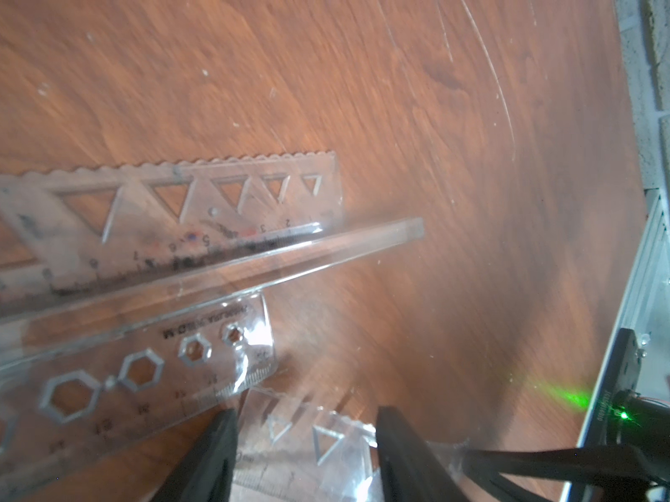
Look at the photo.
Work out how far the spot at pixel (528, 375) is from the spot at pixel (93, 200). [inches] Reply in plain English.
About 11.5 inches.

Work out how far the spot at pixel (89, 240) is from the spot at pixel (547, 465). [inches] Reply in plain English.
About 9.8 inches.

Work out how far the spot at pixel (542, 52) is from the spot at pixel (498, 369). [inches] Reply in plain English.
About 8.2 inches.

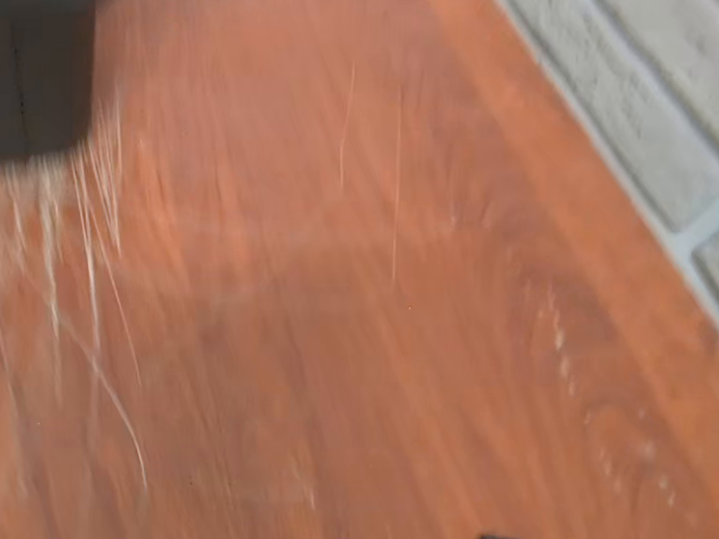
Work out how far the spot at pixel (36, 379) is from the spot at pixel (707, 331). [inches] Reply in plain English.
About 11.3 inches.

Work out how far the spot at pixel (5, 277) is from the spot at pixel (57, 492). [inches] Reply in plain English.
About 3.1 inches.

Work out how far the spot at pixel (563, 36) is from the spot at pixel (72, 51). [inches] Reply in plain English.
About 11.4 inches.

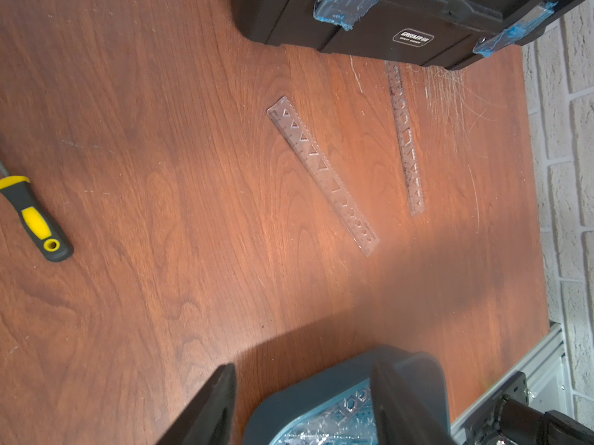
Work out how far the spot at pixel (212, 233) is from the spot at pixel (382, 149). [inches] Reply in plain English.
About 9.8 inches.

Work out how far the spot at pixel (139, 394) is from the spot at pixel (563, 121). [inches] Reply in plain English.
About 33.9 inches.

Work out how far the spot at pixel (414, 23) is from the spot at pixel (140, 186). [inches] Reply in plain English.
About 12.5 inches.

